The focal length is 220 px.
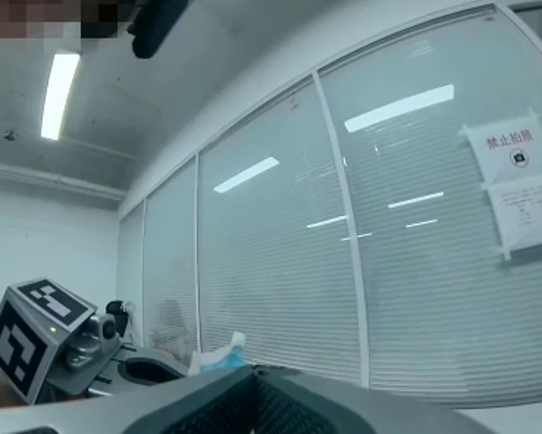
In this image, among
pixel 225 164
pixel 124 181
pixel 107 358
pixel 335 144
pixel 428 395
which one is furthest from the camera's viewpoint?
pixel 124 181

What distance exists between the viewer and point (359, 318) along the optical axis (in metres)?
0.779

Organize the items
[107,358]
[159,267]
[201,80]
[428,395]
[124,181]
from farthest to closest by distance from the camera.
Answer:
[124,181] → [201,80] → [159,267] → [428,395] → [107,358]

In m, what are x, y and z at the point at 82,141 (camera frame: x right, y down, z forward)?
(-2.471, -1.109, 2.375)

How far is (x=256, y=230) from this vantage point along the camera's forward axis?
47.71 inches

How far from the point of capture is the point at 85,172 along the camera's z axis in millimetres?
2957

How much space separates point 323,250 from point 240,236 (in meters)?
0.528

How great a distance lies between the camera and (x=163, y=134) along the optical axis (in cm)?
240.1

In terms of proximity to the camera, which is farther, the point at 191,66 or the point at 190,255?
the point at 191,66

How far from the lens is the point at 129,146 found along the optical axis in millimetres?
3039

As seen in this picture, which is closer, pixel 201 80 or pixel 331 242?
pixel 331 242

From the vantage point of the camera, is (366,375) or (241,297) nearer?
(366,375)

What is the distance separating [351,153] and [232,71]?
55.64 inches

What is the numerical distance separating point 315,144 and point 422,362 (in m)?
1.043

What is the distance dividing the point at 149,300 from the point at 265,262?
1508 mm

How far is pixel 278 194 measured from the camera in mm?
1174

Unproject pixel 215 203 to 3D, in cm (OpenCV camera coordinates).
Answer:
(-37.9, -9.6, 149.2)

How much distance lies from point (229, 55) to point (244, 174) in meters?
1.360

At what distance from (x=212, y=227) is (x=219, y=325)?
64.8 centimetres

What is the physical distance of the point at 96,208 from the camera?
115.54 inches

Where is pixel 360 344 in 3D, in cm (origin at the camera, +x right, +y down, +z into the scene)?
(35.9, 48.3, 74.3)

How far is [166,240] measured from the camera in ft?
6.028

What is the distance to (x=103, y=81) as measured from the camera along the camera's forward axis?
2.136m
